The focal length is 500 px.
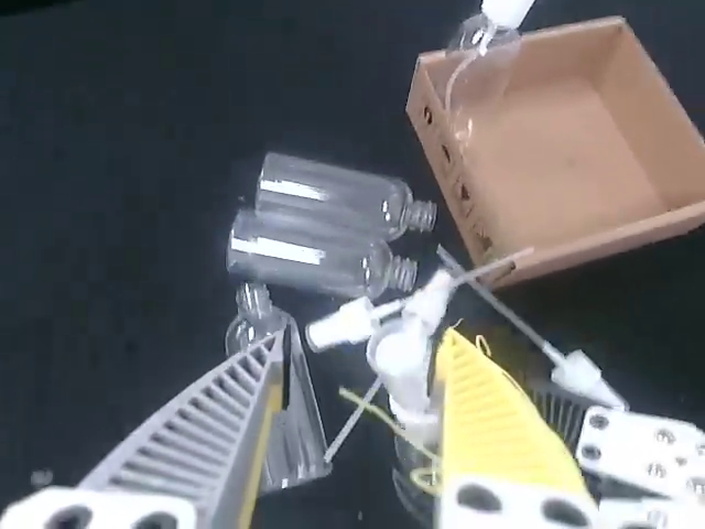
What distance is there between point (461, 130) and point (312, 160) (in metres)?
0.11

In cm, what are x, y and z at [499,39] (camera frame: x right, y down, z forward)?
(8.7, -11.8, 27.2)

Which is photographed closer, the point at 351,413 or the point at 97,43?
the point at 351,413

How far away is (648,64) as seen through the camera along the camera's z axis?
337 millimetres

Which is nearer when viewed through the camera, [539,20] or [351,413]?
[351,413]

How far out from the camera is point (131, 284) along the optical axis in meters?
0.32

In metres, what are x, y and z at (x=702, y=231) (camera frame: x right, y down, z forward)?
(0.250, -0.018, 0.345)

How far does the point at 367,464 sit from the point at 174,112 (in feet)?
0.89

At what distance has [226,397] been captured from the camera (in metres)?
0.10

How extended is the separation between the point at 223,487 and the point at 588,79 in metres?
0.40

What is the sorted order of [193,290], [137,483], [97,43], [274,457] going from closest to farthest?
[137,483]
[274,457]
[193,290]
[97,43]

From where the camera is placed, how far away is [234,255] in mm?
299

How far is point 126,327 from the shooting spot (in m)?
0.31

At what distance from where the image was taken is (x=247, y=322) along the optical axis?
0.29m

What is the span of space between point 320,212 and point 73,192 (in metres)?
0.17

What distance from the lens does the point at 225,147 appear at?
1.170ft

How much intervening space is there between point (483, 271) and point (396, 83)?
0.542 ft

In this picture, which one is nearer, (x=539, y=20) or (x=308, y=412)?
(x=308, y=412)

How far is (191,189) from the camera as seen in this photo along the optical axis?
344 millimetres

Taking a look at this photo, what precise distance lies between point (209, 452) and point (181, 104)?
331 millimetres

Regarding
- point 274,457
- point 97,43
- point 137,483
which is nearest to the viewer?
point 137,483

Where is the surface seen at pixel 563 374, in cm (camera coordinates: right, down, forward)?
(13.4, 6.9, 30.0)

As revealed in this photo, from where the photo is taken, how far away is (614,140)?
0.37 metres
